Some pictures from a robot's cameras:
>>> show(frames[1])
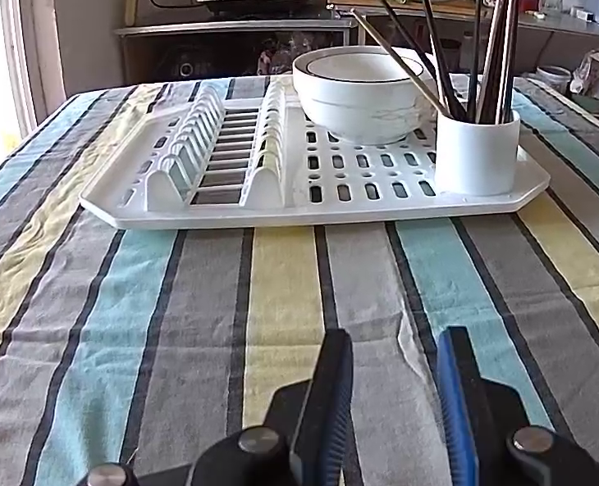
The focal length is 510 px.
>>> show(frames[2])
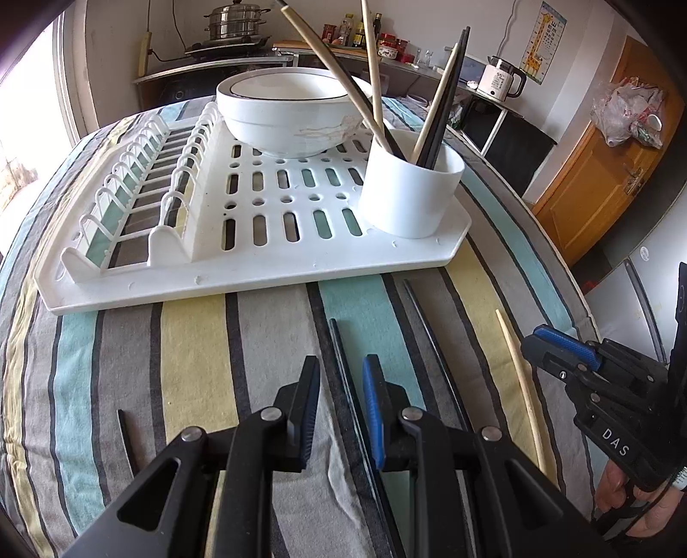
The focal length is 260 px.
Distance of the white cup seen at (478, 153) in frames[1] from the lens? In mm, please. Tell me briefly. 363 mm or so.
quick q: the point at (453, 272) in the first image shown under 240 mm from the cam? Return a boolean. false
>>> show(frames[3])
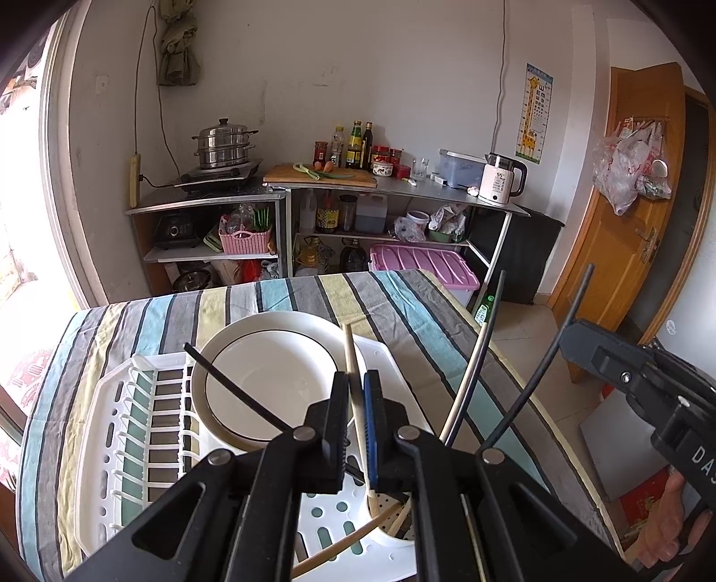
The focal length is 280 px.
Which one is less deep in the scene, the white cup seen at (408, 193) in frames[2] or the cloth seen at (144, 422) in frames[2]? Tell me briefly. The closer one is the cloth.
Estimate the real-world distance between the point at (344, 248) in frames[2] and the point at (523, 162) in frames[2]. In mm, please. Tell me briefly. roughly 1950 mm
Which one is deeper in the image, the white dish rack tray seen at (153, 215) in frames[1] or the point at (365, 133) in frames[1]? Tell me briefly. The point at (365, 133) in frames[1] is further away.
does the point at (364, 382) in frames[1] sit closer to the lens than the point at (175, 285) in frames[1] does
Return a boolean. true
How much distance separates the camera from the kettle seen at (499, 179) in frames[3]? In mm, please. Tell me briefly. The depth is 996 mm.
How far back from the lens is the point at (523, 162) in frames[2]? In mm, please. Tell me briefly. I'd say 1339 mm.
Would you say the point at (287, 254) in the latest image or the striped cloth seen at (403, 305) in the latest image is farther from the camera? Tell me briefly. The point at (287, 254) in the latest image, by depth.
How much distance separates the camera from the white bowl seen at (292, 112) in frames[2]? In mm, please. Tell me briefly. The depth is 163 mm.
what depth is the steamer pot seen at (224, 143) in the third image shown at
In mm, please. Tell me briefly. Roughly 910 mm from the viewpoint.
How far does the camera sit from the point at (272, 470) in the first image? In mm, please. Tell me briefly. It's about 77 mm away.
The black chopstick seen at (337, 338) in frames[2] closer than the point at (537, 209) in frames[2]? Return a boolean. true
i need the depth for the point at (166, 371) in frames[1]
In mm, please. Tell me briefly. Estimated at 259 mm.
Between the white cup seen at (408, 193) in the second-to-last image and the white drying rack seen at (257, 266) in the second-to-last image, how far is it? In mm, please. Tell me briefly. Around 106 mm.
